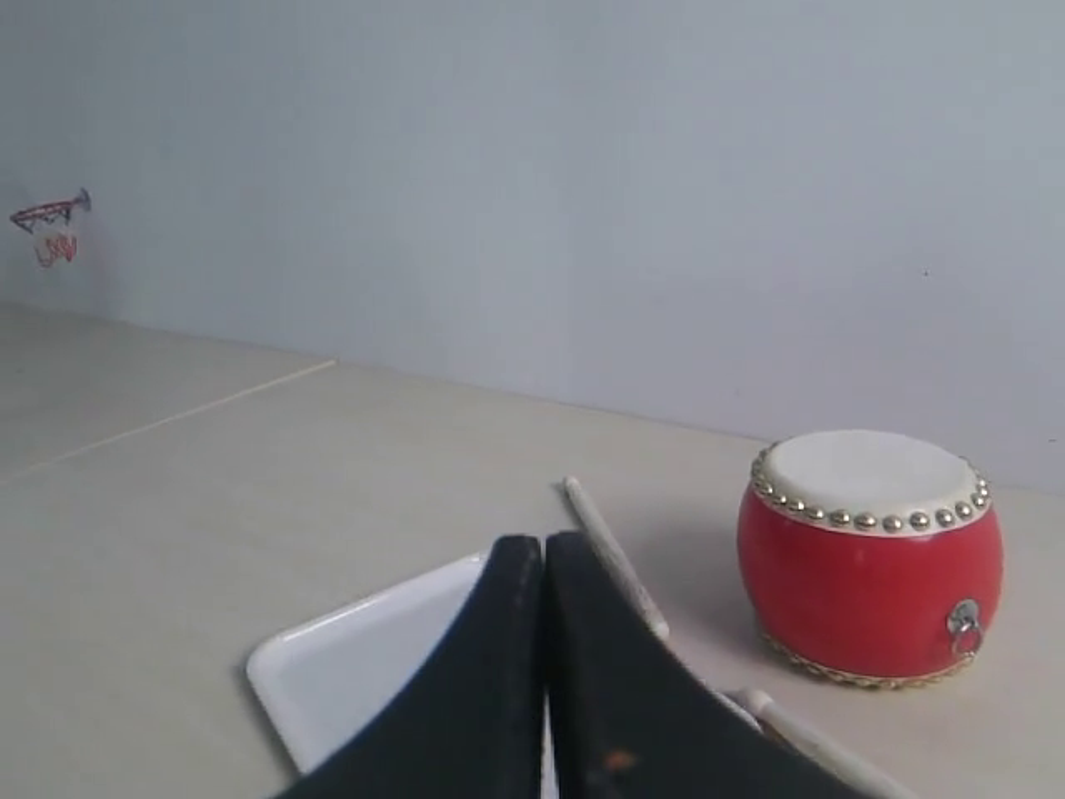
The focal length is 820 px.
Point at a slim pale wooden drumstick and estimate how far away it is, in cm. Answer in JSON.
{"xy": [593, 515], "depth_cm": 64.5}
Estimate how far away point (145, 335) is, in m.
1.35
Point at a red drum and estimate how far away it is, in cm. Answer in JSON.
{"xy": [871, 541], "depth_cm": 41.2}
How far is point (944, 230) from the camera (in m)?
0.62
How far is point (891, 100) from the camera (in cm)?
62.0
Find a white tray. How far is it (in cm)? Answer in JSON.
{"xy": [330, 673], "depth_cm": 49.0}
